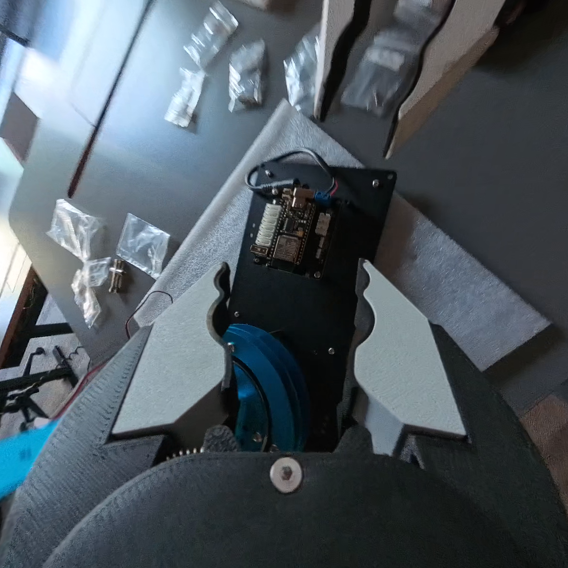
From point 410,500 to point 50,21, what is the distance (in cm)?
206.6

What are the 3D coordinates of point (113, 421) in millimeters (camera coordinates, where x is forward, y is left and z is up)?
(65, 40, -32)

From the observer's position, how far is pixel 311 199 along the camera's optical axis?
0.220m

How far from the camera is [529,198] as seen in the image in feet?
0.578

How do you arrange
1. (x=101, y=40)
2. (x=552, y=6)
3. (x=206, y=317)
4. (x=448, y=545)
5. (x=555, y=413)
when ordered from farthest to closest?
1. (x=555, y=413)
2. (x=101, y=40)
3. (x=552, y=6)
4. (x=206, y=317)
5. (x=448, y=545)

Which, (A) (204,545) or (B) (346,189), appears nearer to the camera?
(A) (204,545)

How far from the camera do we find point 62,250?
0.454m

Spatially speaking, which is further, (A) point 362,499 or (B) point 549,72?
(B) point 549,72

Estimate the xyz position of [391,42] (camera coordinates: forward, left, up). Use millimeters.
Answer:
(219, -89, 198)

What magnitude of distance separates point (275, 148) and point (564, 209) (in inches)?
9.03

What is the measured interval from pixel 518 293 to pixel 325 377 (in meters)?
0.154

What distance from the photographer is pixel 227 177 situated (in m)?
0.298

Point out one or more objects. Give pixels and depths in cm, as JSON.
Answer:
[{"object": "blue round turntable", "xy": [272, 376], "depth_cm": 17.4}, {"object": "circuit board", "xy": [293, 236], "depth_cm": 21.2}, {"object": "black baseplate", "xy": [304, 313], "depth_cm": 24.0}, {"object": "white foam sheet", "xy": [216, 226], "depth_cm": 29.9}]

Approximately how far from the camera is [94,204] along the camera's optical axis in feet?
1.358

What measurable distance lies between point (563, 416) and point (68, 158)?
1538 mm

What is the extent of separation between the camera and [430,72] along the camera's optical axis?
123mm

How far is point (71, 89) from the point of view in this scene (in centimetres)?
45.0

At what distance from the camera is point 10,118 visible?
5.107ft
